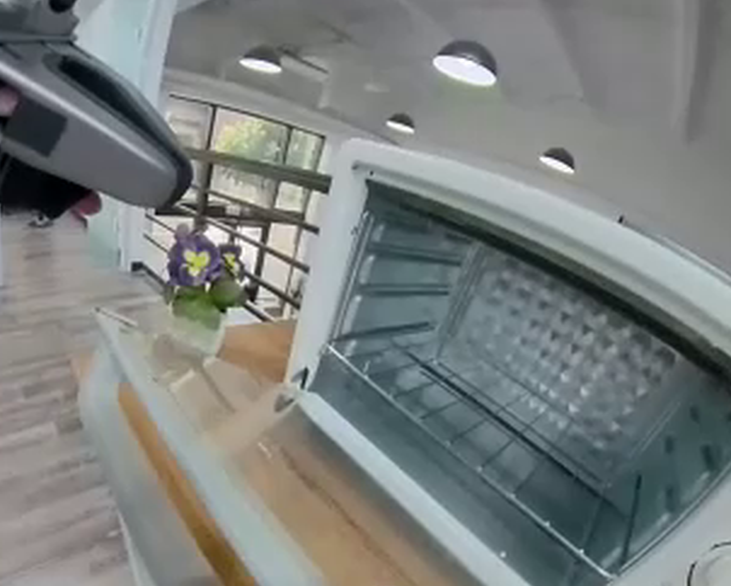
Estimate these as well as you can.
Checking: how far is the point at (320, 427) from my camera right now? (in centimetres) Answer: Approximately 33.1 cm.
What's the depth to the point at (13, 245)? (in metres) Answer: About 2.500 m from the camera.
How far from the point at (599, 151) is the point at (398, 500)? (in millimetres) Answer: It comes to 5740 mm.
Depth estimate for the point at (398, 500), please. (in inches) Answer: Roughly 10.8 in.
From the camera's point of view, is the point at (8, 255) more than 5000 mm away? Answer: No
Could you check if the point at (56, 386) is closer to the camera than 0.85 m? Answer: No
